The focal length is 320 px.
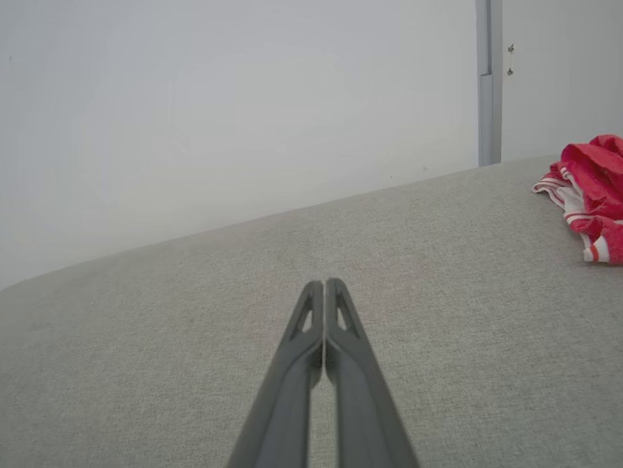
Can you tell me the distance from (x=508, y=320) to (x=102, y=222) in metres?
0.76

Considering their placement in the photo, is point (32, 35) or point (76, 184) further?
point (76, 184)

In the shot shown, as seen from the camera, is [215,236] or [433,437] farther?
[215,236]

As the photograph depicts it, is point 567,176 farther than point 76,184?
No

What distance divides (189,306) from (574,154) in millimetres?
387

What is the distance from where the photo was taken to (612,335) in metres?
0.18

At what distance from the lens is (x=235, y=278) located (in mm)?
332

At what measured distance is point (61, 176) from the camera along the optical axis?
0.64 m

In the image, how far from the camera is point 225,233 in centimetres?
45.2

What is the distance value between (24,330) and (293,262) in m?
0.34

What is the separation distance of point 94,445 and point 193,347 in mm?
90

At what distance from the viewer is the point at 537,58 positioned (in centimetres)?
54.9

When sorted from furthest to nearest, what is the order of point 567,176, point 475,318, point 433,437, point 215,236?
point 215,236
point 567,176
point 475,318
point 433,437

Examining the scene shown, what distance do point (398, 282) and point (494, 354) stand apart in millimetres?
88

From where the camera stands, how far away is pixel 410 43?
526mm

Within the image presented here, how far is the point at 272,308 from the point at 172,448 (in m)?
0.12

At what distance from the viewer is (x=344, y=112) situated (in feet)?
1.90

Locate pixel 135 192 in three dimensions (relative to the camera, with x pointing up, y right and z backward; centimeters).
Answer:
(8.6, -36.2, -65.7)

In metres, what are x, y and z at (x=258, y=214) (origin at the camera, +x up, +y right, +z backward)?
(0.040, -0.111, -0.676)

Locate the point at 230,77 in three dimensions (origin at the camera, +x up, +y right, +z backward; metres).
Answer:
(0.270, -0.141, -0.551)

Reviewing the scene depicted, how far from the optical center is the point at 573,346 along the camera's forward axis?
183 millimetres

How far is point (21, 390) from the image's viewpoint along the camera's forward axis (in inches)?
11.22

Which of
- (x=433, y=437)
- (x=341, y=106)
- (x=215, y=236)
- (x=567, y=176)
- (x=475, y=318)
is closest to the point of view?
(x=433, y=437)
